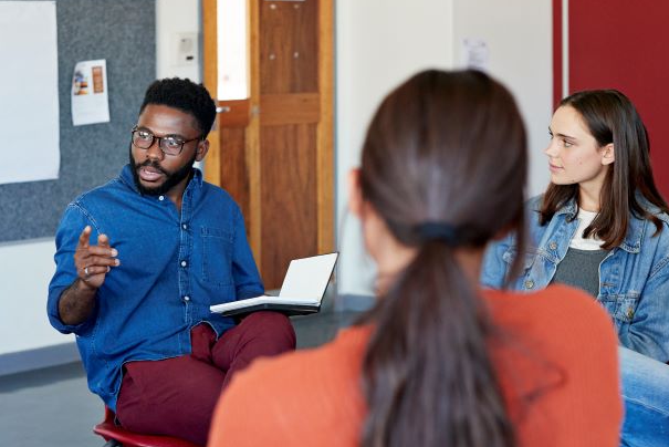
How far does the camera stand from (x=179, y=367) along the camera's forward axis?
279 centimetres

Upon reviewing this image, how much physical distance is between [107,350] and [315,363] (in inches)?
67.7

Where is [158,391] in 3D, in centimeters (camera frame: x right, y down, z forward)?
(-36, 35, 275)

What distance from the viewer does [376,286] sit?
126cm

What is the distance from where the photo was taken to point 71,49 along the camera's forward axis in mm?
5175

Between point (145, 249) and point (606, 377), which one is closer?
point (606, 377)

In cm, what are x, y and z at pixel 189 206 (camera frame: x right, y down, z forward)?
(-33, -4, 299)

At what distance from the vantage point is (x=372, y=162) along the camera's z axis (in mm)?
1255

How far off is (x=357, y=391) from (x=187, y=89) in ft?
6.27

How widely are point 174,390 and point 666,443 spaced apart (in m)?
1.06

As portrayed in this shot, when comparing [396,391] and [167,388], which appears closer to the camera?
[396,391]

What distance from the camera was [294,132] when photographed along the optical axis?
20.7 ft

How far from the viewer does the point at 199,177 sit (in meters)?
3.04

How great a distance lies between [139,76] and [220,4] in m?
0.69

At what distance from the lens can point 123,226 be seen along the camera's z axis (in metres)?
2.91

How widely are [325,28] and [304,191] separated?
0.78 m

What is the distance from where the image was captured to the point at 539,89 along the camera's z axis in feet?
22.2

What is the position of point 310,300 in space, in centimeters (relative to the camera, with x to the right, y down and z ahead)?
(-5, 16, 271)

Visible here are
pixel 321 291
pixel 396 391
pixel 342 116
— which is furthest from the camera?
pixel 342 116

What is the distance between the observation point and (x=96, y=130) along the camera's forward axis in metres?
5.29

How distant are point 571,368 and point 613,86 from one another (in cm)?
555

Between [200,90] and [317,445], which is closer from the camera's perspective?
[317,445]

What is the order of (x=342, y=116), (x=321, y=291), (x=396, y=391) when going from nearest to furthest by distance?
1. (x=396, y=391)
2. (x=321, y=291)
3. (x=342, y=116)
